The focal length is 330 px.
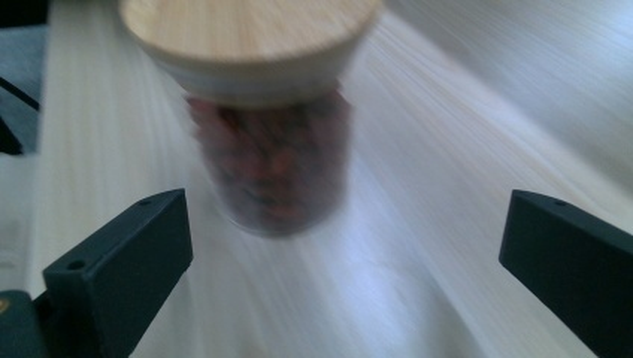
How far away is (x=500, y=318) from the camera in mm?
129

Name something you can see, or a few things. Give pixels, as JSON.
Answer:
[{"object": "reddish-brown fill", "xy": [272, 175]}, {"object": "flat wooden lid", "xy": [250, 29]}]

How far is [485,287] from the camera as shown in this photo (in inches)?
5.37
